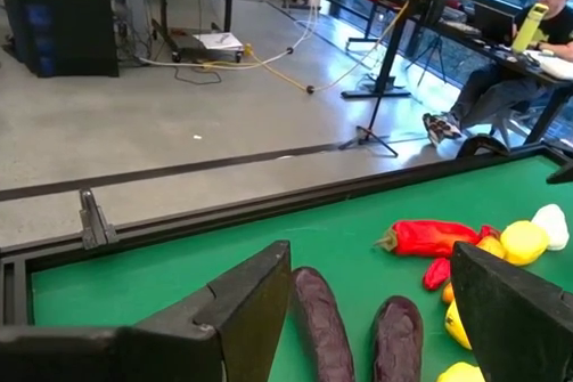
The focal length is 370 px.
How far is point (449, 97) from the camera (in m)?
3.265
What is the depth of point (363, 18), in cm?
355.2
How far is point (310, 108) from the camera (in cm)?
250.9
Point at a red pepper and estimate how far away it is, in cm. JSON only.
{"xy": [419, 238], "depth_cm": 39.9}
